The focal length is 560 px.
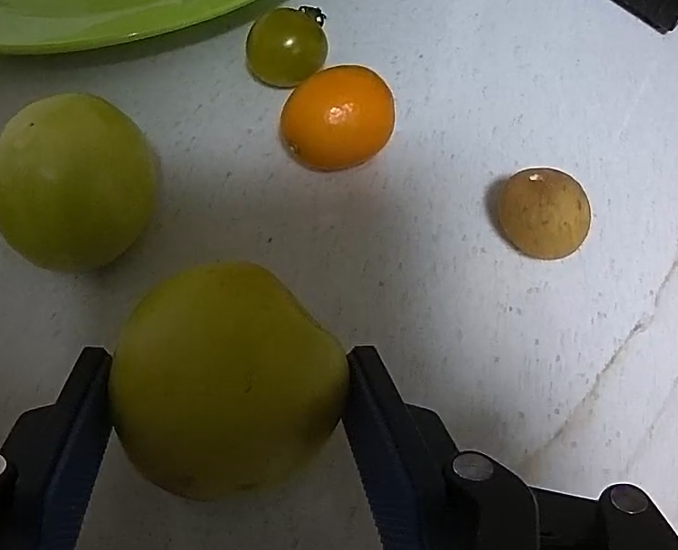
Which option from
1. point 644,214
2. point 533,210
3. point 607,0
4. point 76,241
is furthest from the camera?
point 607,0

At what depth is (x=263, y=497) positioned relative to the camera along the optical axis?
0.126 m

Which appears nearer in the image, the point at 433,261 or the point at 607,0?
the point at 433,261

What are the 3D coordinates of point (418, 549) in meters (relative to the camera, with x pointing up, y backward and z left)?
(-0.038, -0.070, -0.012)

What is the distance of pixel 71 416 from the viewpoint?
0.083m

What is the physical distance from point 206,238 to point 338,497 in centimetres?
8.2

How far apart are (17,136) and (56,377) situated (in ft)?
0.215

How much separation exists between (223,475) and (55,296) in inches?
3.30

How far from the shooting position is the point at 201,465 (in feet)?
0.306

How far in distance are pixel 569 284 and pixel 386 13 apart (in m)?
0.138

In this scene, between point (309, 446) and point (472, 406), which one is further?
point (472, 406)

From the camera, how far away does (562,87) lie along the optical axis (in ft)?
0.680

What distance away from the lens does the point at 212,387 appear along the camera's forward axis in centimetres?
9.2

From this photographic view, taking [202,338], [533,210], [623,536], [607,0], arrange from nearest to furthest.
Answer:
[623,536] → [202,338] → [533,210] → [607,0]

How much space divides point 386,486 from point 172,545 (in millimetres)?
63

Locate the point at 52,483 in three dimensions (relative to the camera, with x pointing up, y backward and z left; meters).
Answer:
(-0.032, -0.069, 0.039)

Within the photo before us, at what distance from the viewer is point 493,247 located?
16.6 centimetres

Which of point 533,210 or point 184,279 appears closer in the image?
point 184,279

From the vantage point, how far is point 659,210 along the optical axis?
0.181 meters

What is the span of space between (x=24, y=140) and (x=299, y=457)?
3.96 inches

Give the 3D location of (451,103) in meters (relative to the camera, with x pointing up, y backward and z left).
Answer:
(0.061, -0.195, -0.043)

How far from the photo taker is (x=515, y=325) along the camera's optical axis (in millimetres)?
155

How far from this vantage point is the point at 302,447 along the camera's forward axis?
101mm
